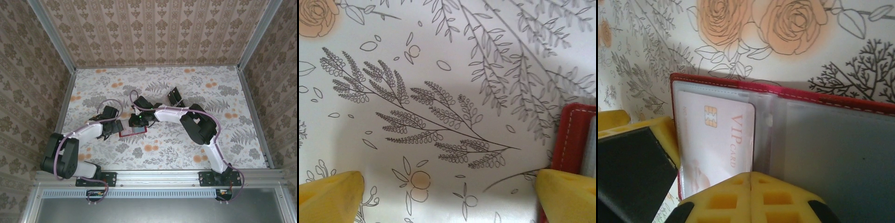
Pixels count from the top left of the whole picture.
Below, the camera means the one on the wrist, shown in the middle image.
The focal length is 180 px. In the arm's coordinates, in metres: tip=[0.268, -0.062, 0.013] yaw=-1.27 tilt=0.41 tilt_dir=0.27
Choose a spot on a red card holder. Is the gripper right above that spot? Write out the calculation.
Red card holder: at (570, 139)
Where the gripper would land: (452, 175)
Error right in the picture ≈ 0.059 m
Error up in the picture ≈ 0.019 m
Picture right, in the arm's axes = (cos(yaw), sin(yaw)) = (cos(-1.27), sin(-1.27)) = (0.296, -0.955)
Picture up, in the arm's axes = (-sin(yaw), cos(yaw)) = (0.955, 0.296)
Move = error right × picture right + error up × picture up = 0.059 × (0.296, -0.955) + 0.019 × (0.955, 0.296) = (0.036, -0.051) m
New position = tip + move = (0.268, -0.062) + (0.036, -0.051) = (0.304, -0.113) m
Distance to move = √(0.036² + (-0.051)²) = 0.062 m
Lined up (within 0.02 m)? 0.062 ≥ 0.02, so no
